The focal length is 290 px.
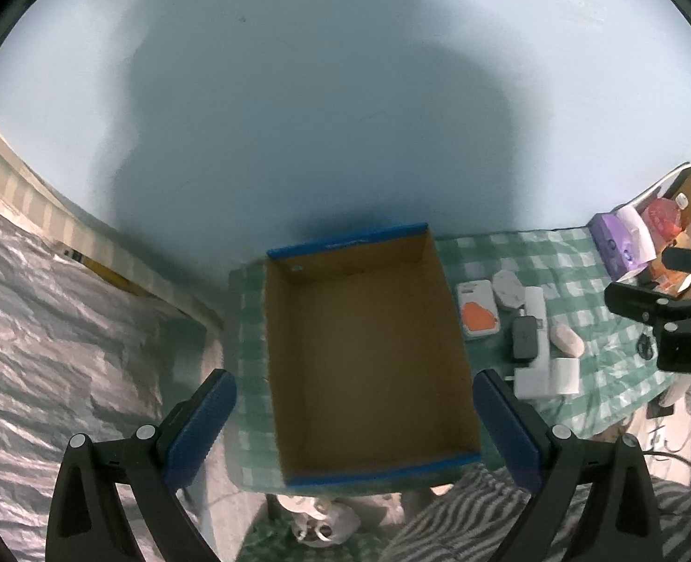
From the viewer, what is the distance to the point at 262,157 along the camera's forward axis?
0.311 m

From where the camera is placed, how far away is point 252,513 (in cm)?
75.0

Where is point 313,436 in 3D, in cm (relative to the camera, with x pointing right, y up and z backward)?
(-4.7, -22.5, -37.1)

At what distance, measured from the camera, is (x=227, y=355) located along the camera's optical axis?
0.442 m

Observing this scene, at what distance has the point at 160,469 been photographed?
0.054 meters

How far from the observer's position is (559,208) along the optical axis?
40.4 centimetres

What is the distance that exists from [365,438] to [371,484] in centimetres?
7.2

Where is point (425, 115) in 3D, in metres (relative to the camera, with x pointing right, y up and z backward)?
(0.087, 0.182, -0.269)

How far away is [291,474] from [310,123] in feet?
1.300

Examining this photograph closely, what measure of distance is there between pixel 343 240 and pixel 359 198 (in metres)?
0.067

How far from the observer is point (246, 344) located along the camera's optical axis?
0.446 meters

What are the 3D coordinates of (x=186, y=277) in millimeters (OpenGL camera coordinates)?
(-343, 10, -548)

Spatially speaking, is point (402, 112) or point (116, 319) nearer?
point (402, 112)

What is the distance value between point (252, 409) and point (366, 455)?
0.617ft

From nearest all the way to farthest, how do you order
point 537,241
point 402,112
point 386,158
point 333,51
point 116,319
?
point 333,51, point 402,112, point 386,158, point 116,319, point 537,241

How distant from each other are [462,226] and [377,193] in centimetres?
17.6

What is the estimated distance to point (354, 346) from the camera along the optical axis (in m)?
0.423

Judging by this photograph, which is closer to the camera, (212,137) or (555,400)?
(212,137)

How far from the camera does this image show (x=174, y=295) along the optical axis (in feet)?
1.539

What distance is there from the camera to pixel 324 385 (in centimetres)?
40.3

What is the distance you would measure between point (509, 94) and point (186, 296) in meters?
0.609

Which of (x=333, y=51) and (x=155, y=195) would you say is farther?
(x=155, y=195)

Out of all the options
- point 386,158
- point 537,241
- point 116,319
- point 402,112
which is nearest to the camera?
point 402,112
